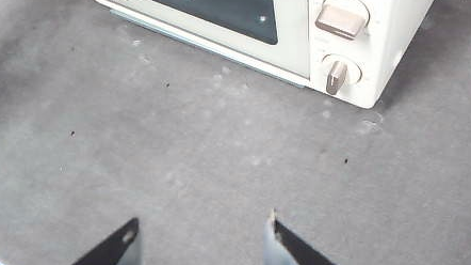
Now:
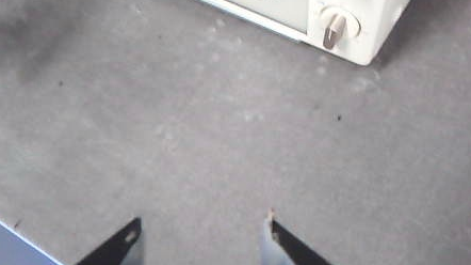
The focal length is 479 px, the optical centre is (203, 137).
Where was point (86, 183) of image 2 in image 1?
[98, 231]
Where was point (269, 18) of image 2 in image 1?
[272, 65]
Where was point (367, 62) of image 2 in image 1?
[370, 106]
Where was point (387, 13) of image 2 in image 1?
[387, 59]
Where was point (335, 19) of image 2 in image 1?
[336, 66]
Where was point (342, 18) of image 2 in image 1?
[343, 65]
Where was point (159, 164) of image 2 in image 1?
[169, 210]
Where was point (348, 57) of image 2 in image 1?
[352, 101]
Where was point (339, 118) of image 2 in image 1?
[346, 160]
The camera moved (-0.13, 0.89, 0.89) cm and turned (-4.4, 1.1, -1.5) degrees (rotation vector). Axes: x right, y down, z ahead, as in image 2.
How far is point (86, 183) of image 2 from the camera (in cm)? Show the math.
In image 1: (98, 231)
Lens distortion: small
Corrected for the turn = (98, 231) rotated by (4.4, -1.1, 1.5) degrees = (88, 191)
Shift in y = 191 − 183 = 8 px, too small to triangulate
Estimated depth ≈ 48.4 cm
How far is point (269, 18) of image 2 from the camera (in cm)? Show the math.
In image 1: (272, 65)
Lens distortion: small
Corrected for the turn = (272, 65) rotated by (4.4, -1.1, 1.5) degrees = (266, 29)
Shift in y = 29 − 18 = 11 px
Pixels from centre = 29 − 137 = -108 px
Depth = (focal length × move down − pixels from centre × move ahead) / shift = (479 × 0.89 − (-108) × 0.89) / 11 = (426.31 − (-96.12)) / 11 = 522.43 / 11 = 47.5 cm
